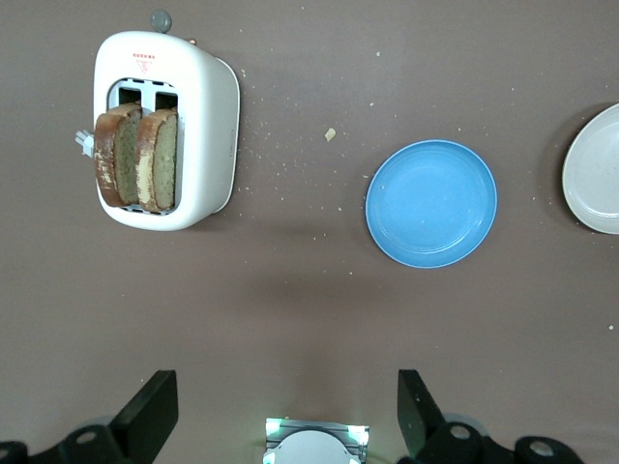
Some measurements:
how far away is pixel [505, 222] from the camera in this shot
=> about 23.4 inches
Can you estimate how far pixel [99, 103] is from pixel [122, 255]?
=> about 11.7 inches
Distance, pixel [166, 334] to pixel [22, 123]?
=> about 16.3 inches
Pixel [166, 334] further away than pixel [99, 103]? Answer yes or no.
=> yes
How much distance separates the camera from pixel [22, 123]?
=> about 22.9 inches
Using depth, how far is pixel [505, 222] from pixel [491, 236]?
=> about 1.2 inches
